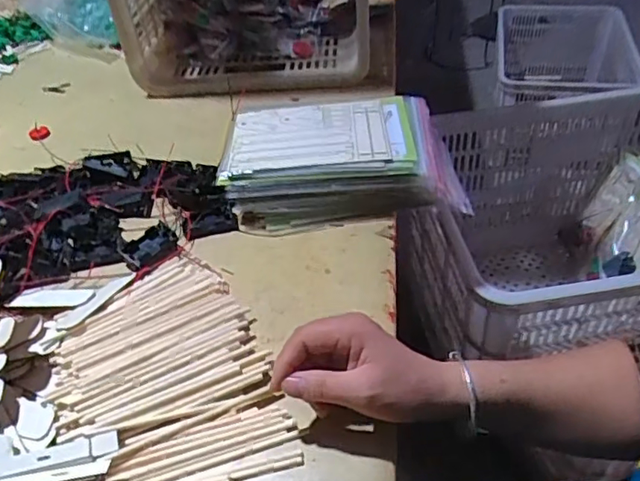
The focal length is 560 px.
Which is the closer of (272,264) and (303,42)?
(272,264)

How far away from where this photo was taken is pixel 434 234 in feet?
2.664

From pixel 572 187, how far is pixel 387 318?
2.316ft

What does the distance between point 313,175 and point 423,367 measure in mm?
261

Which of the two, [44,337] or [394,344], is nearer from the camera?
[394,344]

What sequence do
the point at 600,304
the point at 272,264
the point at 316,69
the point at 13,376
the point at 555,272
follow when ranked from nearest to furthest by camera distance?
the point at 13,376, the point at 272,264, the point at 600,304, the point at 316,69, the point at 555,272

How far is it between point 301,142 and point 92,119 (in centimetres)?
39.4

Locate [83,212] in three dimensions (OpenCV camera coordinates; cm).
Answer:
(-27.1, -3.2, 64.1)

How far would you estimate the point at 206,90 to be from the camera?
89.3 cm

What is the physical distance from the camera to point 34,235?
2.061 feet

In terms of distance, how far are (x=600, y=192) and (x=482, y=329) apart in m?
0.511

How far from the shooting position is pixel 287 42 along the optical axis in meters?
0.925

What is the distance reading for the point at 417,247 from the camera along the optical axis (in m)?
1.055

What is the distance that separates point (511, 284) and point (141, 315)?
756 mm

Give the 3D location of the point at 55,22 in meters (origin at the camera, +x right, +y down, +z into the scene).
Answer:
(-0.499, -0.410, 1.054)

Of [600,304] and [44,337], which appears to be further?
[600,304]

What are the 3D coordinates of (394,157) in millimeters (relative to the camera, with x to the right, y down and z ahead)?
(80, -89, 602)

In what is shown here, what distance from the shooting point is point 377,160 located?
0.601 m

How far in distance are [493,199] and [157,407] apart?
2.642 feet

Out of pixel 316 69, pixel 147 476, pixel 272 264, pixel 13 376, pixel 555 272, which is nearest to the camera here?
pixel 147 476

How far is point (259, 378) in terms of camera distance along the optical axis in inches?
18.73

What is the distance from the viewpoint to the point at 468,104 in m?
2.454

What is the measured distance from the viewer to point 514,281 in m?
1.064
